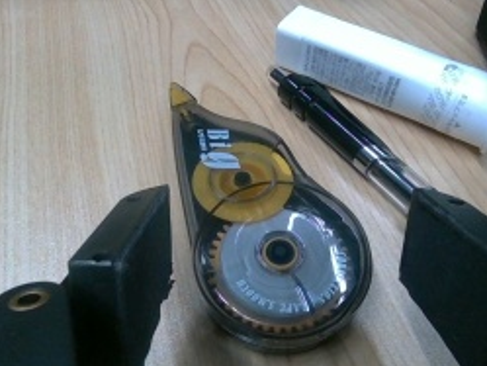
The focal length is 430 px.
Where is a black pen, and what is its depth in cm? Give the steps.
Pixel: (341, 136)
Opposite edges: (333, 147), (358, 119)
Size in the image = √((358 - 333)² + (147 - 119)²) = 38 px
True size ≈ 1.3 cm
Distance from the camera = focal length · true size / size in the image = 430 · 1.3 / 38 = 14.7 cm
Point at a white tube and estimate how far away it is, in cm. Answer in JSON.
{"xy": [399, 75], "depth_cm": 15.0}
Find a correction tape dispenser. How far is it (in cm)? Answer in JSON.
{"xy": [270, 247], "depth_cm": 11.8}
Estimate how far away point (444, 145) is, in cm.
15.6
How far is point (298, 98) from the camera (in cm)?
15.8
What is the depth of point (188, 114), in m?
0.147
